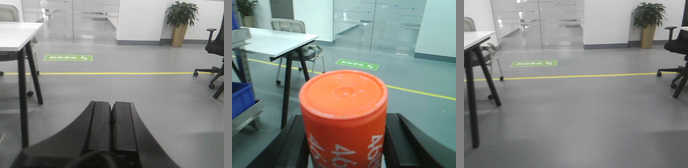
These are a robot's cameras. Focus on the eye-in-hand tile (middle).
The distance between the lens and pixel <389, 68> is 2.92 metres.
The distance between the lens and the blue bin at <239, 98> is 1.18 metres.
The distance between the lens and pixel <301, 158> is 0.08 metres.
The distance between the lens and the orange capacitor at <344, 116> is 0.07 metres.
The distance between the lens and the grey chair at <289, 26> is 1.86 metres.
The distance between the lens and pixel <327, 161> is 0.08 metres.
